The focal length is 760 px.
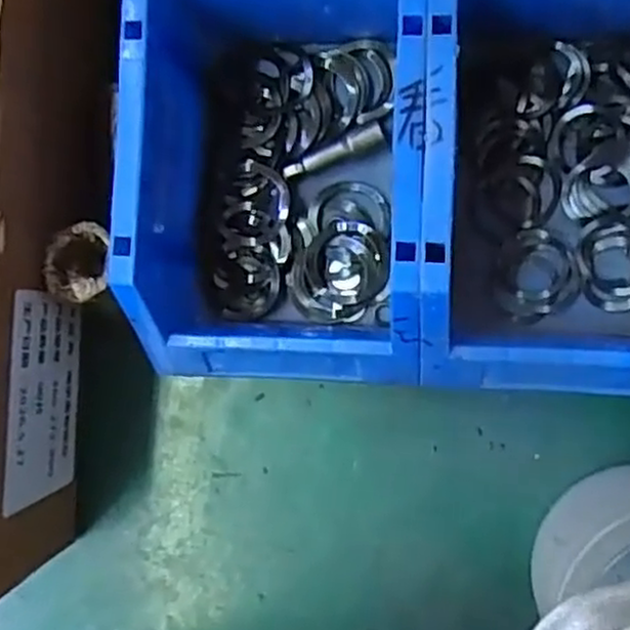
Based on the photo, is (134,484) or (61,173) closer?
(61,173)

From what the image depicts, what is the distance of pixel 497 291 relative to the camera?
0.312m

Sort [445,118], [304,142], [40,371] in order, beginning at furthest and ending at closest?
[304,142]
[40,371]
[445,118]

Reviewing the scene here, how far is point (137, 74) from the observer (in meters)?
0.265

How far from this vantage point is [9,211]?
263mm

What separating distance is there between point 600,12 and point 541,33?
24 mm

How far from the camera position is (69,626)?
0.342 m

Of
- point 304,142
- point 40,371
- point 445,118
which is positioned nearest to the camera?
point 445,118

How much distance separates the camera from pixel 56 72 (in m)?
0.296

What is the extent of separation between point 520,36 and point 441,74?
7.7 centimetres

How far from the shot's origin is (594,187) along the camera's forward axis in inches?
11.94

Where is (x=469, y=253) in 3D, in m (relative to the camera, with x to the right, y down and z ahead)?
(0.065, -0.026, 0.314)

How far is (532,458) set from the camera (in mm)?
312

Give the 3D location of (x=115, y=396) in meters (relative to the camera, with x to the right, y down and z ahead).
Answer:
(-0.090, 0.037, 0.345)

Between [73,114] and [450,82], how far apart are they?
158 millimetres

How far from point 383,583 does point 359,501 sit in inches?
1.38

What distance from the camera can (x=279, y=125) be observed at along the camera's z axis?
12.71 inches

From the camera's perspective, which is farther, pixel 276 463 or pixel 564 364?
pixel 276 463

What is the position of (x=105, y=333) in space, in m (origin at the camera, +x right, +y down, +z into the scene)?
(-0.094, 0.008, 0.343)

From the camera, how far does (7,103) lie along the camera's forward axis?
260 mm

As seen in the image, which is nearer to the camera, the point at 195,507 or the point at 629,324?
the point at 629,324

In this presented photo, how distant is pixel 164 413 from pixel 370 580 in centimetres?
11.4

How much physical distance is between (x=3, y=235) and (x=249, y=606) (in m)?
0.186
